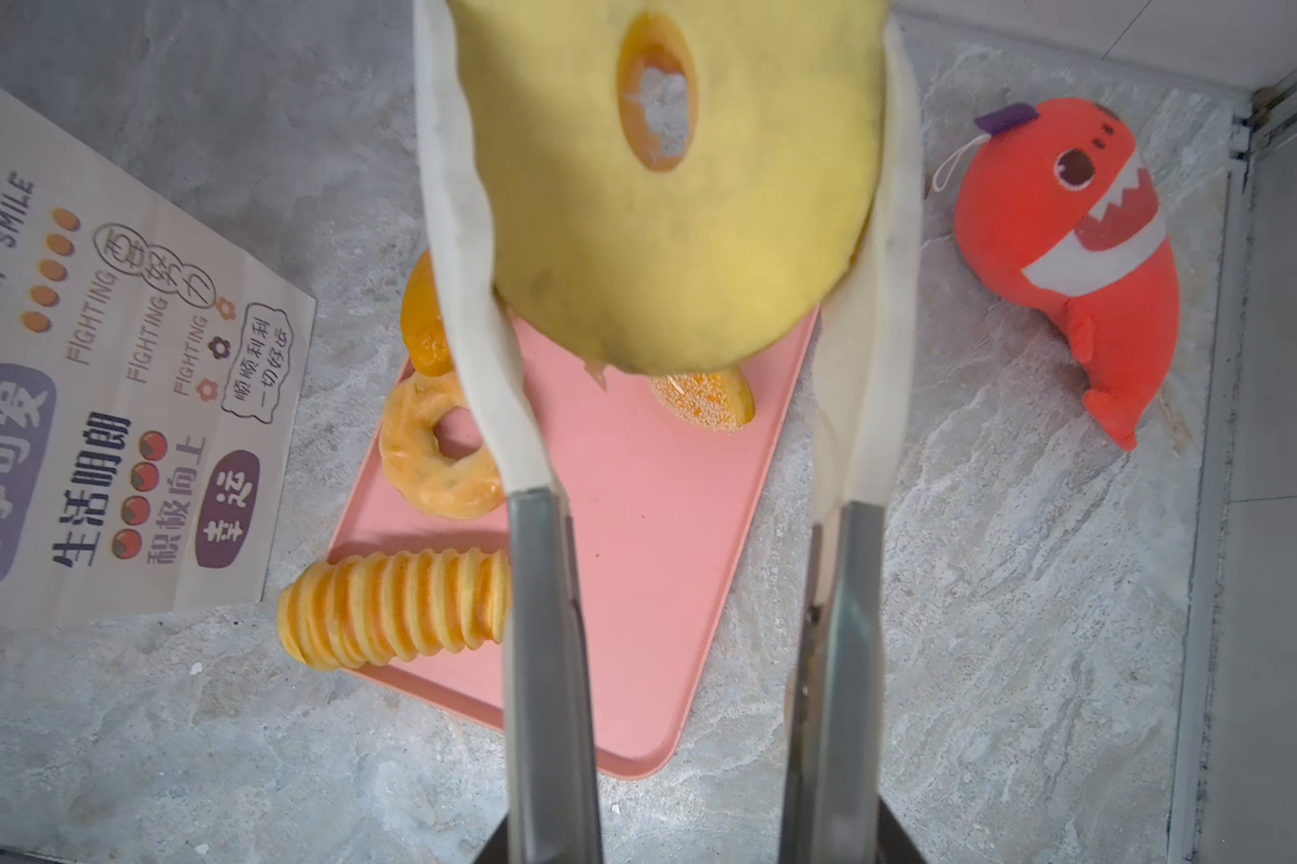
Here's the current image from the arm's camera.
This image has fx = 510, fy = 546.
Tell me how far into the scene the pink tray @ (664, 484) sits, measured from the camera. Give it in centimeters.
36.9
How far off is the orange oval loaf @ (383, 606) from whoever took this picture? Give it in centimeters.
31.4
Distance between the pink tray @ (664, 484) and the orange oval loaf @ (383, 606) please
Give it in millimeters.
191
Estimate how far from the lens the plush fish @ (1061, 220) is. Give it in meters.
0.310
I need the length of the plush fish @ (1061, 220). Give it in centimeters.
21.5
